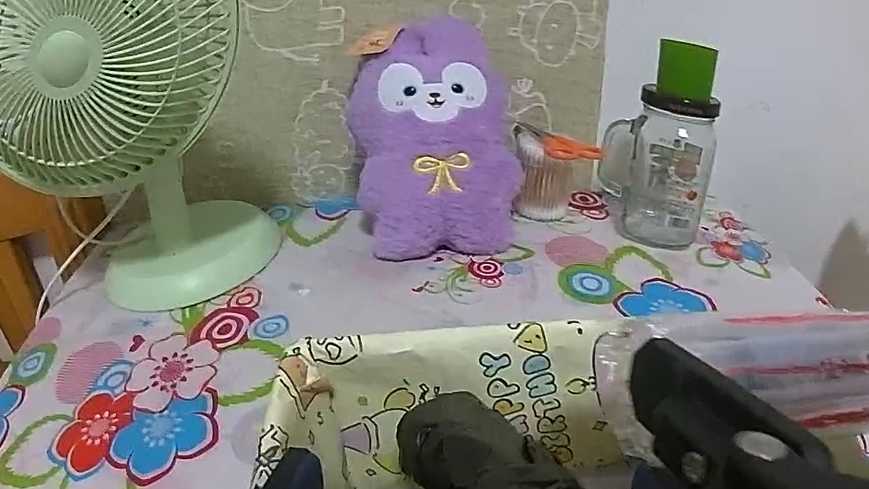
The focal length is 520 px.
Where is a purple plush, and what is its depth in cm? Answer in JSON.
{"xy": [434, 152], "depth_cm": 39.3}
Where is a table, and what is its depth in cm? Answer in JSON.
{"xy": [147, 406], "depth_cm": 27.7}
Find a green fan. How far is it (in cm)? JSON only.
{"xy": [96, 68], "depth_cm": 21.6}
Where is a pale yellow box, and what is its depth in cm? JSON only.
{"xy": [333, 355], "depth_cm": 18.0}
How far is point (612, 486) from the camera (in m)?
0.226
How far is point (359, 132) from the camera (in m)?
0.416
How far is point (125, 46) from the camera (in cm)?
22.0
